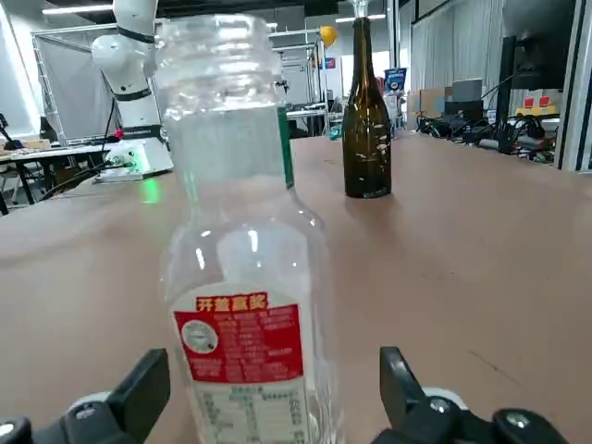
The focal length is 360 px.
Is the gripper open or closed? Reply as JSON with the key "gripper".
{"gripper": "open"}
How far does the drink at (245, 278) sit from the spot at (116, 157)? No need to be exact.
110 cm
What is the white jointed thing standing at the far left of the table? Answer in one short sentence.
It is a robot arm.
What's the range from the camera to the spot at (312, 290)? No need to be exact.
12 cm
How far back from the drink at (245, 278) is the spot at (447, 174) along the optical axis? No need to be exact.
65 cm
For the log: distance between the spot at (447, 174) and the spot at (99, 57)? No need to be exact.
92 cm
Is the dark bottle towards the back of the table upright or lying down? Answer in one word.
Upright
